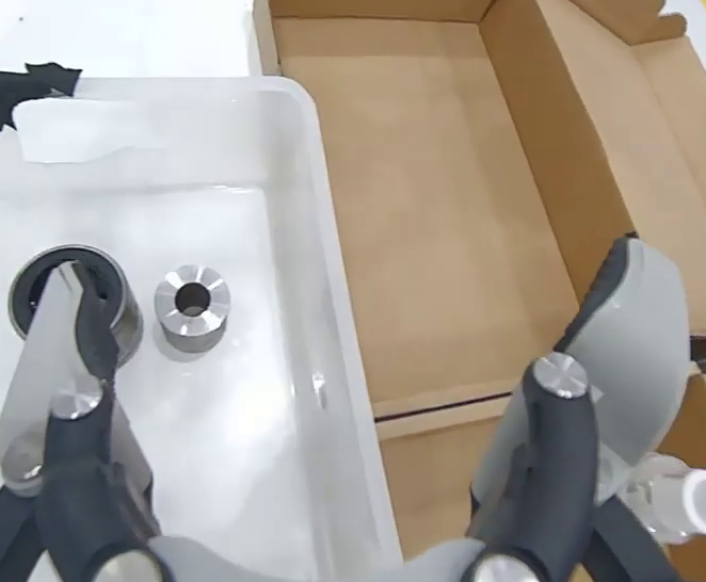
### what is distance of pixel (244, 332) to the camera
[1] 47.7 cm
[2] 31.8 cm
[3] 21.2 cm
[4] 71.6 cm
2

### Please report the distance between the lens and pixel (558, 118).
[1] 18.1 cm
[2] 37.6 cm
2

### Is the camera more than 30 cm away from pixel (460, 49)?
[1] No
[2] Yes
2

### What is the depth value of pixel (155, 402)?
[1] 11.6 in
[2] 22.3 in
1

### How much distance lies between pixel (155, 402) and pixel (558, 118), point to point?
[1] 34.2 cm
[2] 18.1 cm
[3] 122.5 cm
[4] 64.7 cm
1

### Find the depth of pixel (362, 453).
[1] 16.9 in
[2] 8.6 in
2

